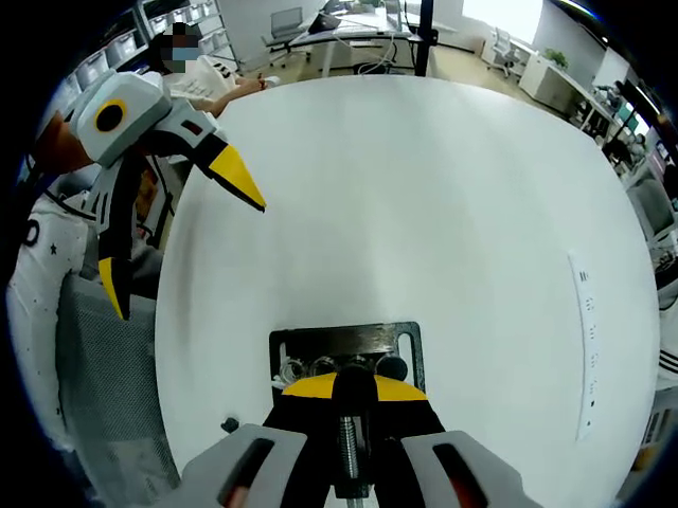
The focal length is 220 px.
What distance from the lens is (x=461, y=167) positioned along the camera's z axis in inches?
10.04

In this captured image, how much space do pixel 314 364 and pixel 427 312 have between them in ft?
0.378

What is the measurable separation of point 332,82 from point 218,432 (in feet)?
2.023

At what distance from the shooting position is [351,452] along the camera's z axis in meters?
0.130

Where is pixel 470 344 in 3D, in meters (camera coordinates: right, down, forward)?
(0.119, 0.075, 0.186)

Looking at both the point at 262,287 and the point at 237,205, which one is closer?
the point at 262,287

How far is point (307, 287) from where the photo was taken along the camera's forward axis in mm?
215

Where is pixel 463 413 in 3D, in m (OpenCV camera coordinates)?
(0.112, 0.142, 0.164)

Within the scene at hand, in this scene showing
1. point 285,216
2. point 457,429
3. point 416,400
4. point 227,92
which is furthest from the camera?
point 227,92

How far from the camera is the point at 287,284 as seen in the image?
0.711 ft

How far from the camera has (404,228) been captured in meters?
0.229

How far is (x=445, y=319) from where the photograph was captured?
0.197 meters

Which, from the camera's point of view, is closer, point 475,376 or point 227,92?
point 475,376

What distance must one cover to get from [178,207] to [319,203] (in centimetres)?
23.3

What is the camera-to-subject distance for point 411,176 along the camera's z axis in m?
0.252

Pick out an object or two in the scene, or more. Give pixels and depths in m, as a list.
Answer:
- stopper (391, 368): 0.129 m

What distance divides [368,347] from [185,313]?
0.708ft

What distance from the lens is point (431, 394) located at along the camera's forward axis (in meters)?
0.174
